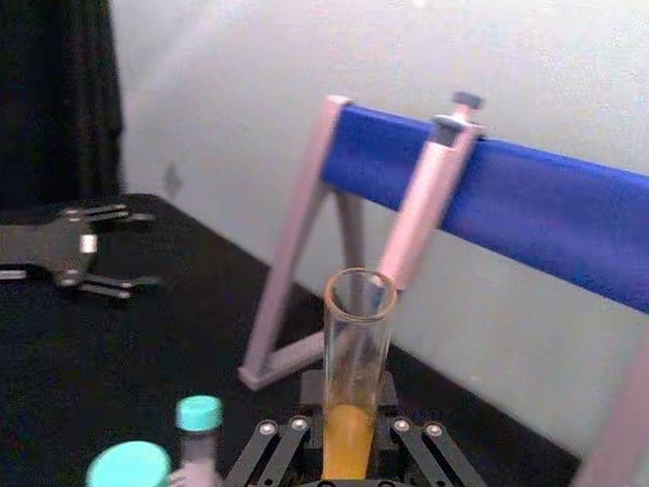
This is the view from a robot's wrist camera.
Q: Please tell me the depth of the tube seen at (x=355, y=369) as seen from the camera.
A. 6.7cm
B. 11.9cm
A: B
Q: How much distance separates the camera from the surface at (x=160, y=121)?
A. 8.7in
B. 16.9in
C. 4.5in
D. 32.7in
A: D
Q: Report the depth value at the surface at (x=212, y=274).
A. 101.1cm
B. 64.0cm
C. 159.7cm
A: B
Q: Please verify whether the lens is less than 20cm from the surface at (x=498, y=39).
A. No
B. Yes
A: A
